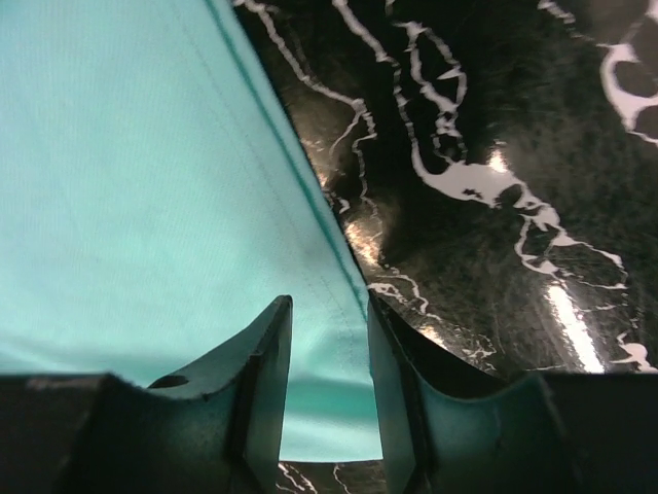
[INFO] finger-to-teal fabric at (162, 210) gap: 8 centimetres.
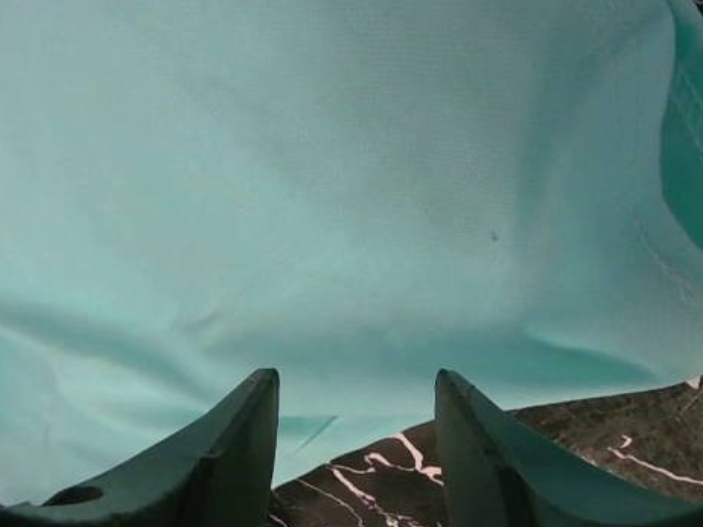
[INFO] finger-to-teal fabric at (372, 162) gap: 7 centimetres.
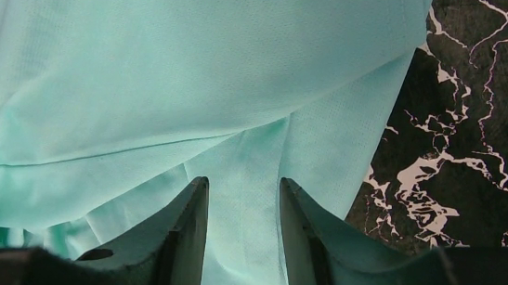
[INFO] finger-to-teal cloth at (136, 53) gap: 10 centimetres.
